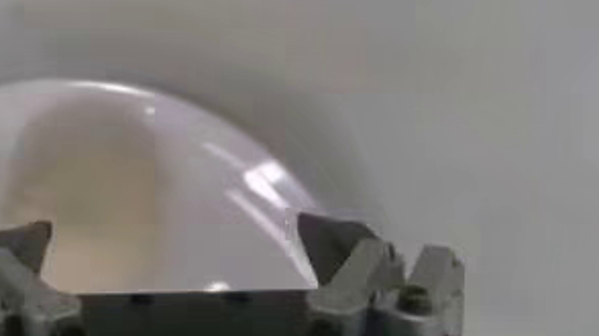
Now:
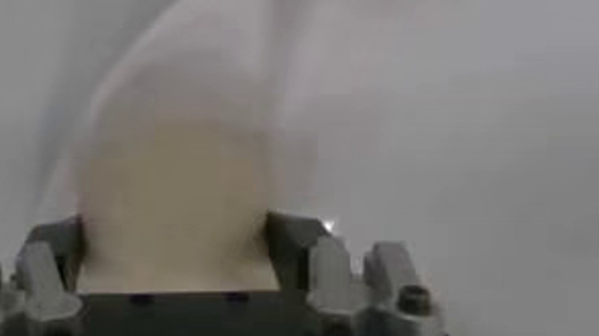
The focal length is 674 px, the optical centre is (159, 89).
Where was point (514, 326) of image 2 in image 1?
out of view
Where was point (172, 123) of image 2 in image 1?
out of view
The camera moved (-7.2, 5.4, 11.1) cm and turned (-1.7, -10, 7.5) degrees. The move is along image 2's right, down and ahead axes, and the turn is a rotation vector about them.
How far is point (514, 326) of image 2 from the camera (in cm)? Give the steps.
Match in image 1: out of view, so can't triangulate
Depth ~ 24.4 cm
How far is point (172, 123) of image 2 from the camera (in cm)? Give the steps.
Match in image 1: out of view, so can't triangulate
Depth ~ 24.4 cm
